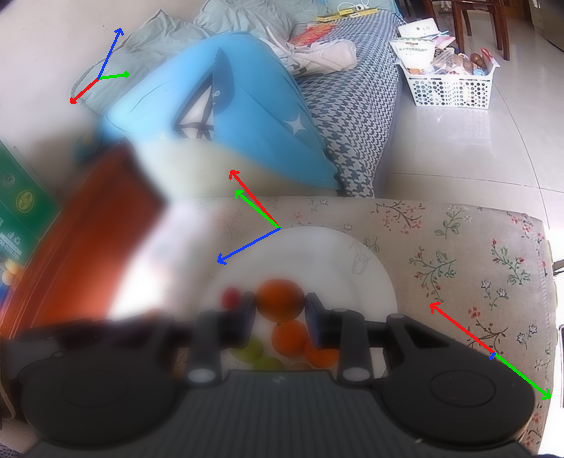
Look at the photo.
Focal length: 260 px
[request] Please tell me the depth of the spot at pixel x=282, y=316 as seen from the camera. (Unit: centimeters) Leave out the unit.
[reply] 12.5
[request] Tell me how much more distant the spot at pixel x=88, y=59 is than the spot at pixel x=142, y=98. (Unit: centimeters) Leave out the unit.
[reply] 21.6
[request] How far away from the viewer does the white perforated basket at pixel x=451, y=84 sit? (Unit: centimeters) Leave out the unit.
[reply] 69.0
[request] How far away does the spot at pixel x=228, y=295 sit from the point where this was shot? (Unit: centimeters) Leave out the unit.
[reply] 24.9
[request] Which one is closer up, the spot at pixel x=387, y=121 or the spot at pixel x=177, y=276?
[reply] spot at pixel x=177, y=276
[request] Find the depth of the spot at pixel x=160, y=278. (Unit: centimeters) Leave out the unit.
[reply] 34.5
